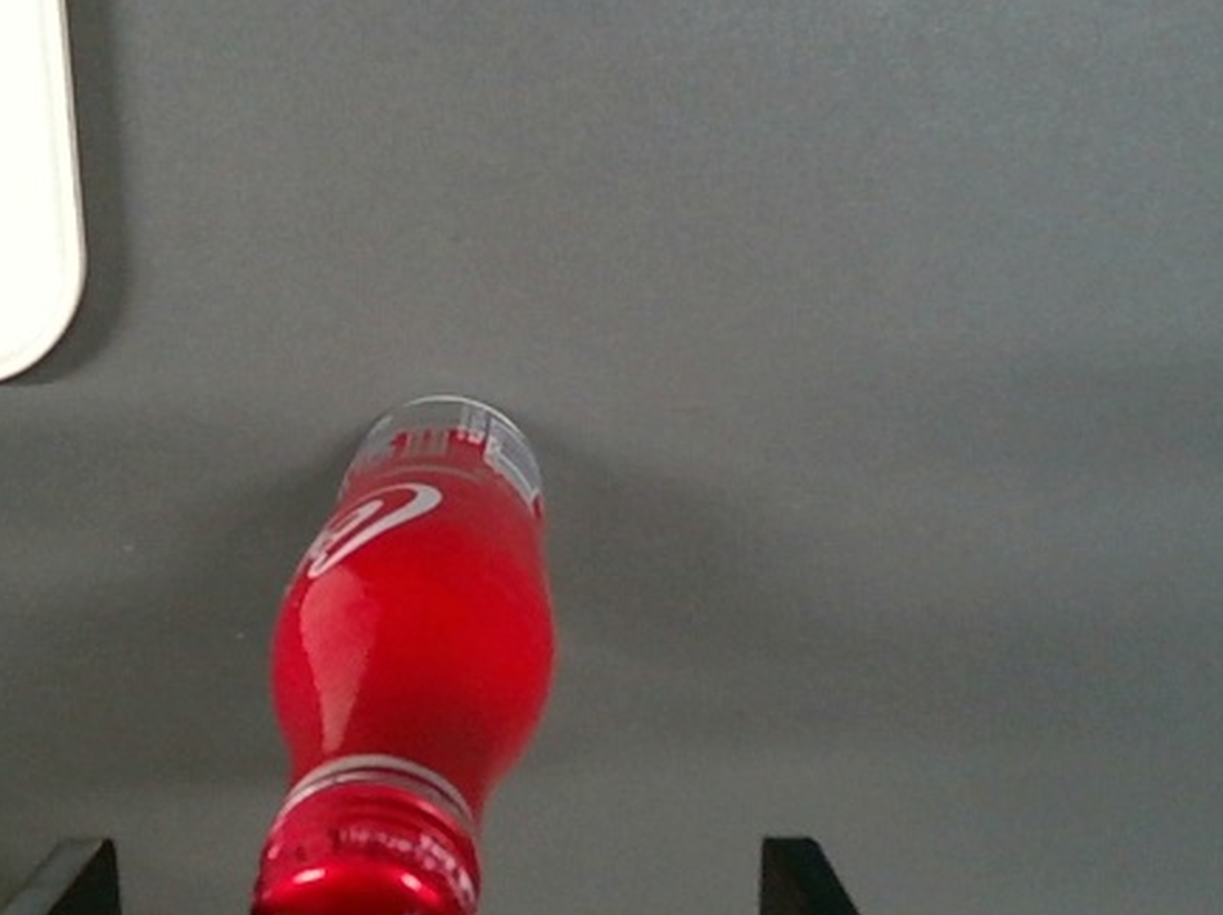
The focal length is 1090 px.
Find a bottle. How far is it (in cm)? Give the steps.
Position in the image: (410, 656)
Opposite edges: (273, 678), (520, 748)
Apparent size = √((520 − 273)² + (748 − 678)²) = 257 px
Real size ≈ 4.1 cm
Depth = focal length × real size ÷ apparent size = 1090 × 4.1 ÷ 257 = 17.4 cm
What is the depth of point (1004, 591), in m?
0.308
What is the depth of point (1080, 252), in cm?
28.0
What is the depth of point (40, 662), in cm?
30.9
